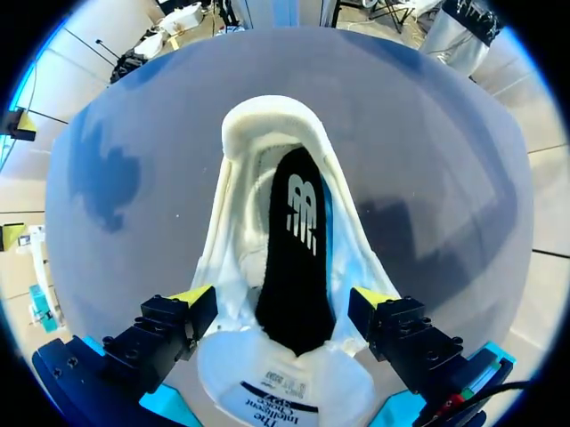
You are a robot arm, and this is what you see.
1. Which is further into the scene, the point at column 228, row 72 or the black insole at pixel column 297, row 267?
the point at column 228, row 72
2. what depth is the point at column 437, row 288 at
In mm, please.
178 millimetres
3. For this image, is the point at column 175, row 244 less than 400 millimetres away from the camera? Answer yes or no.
yes
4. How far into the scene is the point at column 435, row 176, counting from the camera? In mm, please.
177 millimetres
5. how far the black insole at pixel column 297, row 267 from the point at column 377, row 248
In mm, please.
100 millimetres
